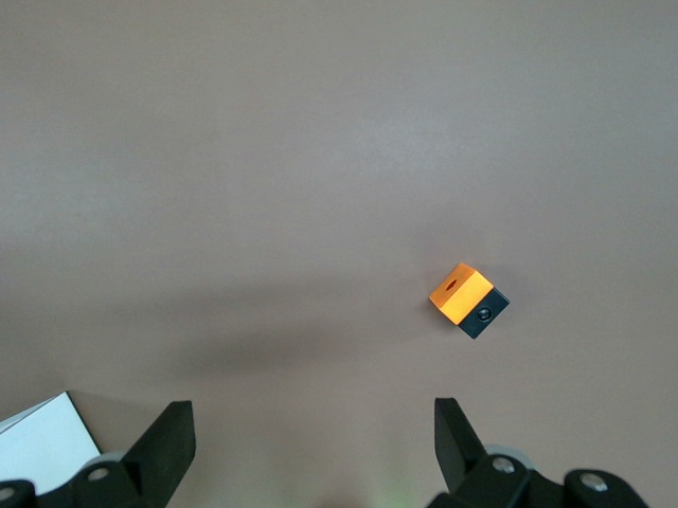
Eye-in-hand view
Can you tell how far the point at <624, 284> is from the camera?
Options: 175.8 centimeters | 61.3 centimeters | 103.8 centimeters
61.3 centimeters

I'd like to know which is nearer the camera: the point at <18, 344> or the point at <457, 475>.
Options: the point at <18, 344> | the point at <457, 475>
the point at <457, 475>

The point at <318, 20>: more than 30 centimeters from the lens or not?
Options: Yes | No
Yes

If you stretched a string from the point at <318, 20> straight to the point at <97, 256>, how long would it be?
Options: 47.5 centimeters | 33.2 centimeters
47.5 centimeters

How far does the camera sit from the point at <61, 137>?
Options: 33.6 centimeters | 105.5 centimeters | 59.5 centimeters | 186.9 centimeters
59.5 centimeters

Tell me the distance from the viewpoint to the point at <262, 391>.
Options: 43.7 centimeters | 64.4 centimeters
64.4 centimeters

